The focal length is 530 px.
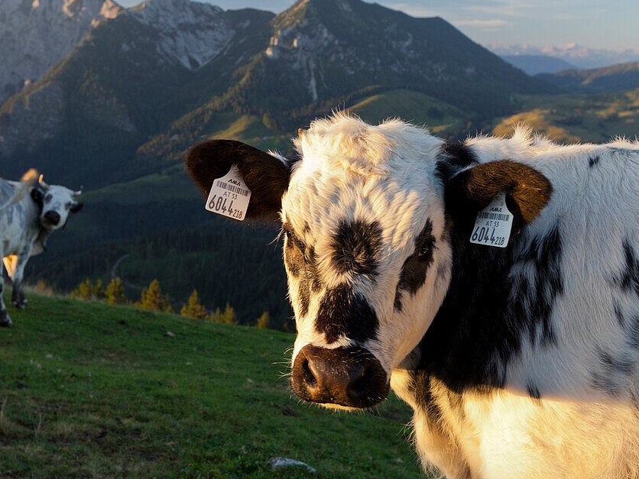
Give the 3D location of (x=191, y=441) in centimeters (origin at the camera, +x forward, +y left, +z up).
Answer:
(765, 182, -287)

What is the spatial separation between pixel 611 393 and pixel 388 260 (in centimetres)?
148

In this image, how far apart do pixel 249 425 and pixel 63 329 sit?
895 centimetres

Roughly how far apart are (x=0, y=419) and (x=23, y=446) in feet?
2.83

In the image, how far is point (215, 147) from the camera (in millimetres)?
4049

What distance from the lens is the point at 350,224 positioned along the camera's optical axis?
10.7 feet

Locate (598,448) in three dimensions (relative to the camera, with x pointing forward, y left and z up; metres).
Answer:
(3.07, -1.62, -1.21)

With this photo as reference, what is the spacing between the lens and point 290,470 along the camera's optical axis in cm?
718

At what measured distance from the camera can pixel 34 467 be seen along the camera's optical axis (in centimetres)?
590

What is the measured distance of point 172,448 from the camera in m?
7.26

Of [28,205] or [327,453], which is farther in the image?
[28,205]

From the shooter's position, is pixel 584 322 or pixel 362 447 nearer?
pixel 584 322

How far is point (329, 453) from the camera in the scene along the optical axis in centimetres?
895

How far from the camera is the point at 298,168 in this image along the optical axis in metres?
3.77

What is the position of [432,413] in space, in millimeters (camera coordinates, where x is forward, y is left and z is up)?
(3842, -815, -1255)

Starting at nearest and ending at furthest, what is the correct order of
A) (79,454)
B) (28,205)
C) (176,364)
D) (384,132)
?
(384,132)
(79,454)
(176,364)
(28,205)

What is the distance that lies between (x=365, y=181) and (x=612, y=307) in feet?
5.45

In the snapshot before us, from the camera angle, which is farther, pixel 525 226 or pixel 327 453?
pixel 327 453

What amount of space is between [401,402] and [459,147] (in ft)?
42.3

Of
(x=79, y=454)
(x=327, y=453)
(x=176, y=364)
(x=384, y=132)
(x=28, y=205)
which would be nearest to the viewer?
(x=384, y=132)

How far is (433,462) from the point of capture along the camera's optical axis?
13.3 ft

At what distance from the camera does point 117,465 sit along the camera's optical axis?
6.38 metres

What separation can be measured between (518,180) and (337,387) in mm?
1680
